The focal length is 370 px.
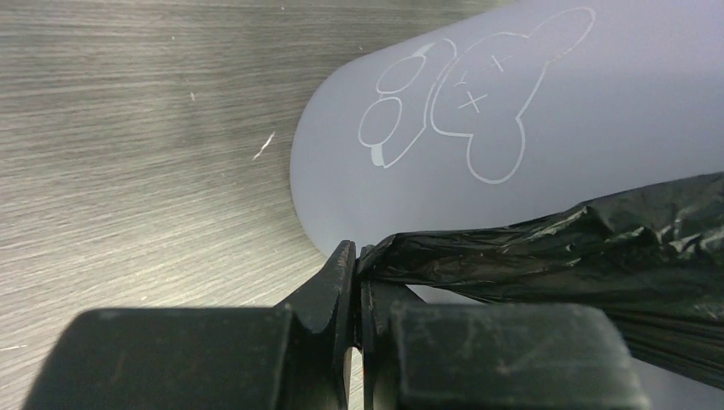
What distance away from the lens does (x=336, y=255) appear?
0.128 meters

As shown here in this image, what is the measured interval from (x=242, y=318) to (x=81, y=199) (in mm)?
228

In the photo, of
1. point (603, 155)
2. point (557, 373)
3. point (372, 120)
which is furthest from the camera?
point (372, 120)

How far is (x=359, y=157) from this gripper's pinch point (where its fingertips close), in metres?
0.056

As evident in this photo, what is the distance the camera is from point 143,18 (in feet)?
0.681

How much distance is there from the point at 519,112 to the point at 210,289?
0.754ft

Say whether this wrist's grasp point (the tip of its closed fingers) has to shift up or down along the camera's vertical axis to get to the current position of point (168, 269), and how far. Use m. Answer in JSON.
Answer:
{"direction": "down", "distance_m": 0.023}

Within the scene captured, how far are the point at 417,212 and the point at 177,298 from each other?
0.610 feet

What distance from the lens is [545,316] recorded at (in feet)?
0.111

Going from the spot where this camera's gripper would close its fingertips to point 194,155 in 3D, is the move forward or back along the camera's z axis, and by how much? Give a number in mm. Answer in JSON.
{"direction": "forward", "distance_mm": 88}

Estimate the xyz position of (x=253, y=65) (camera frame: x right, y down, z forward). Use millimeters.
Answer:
(-74, -96, 249)

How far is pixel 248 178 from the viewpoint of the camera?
262mm

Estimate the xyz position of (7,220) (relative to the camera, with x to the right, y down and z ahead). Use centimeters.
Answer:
(-18.5, 0.7, 19.0)

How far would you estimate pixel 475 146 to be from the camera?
5.22 inches

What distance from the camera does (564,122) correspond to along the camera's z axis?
0.367ft

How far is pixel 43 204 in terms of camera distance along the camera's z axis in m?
0.197

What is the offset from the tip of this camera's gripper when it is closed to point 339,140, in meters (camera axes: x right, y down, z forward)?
(-0.010, -0.054, 0.052)

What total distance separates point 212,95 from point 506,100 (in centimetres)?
18.7

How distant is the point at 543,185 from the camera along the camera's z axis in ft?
0.380

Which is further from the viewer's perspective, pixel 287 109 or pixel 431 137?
pixel 287 109

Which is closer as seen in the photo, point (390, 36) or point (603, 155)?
point (603, 155)

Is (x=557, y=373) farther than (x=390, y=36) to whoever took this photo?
No

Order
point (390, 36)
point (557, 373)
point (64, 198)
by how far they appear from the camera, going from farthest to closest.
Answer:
point (390, 36) → point (64, 198) → point (557, 373)

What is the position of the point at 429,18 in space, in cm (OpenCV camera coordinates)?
(6.2, -17.2, 33.3)

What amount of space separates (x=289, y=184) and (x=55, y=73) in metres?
0.149

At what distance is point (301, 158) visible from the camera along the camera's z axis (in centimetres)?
24.6
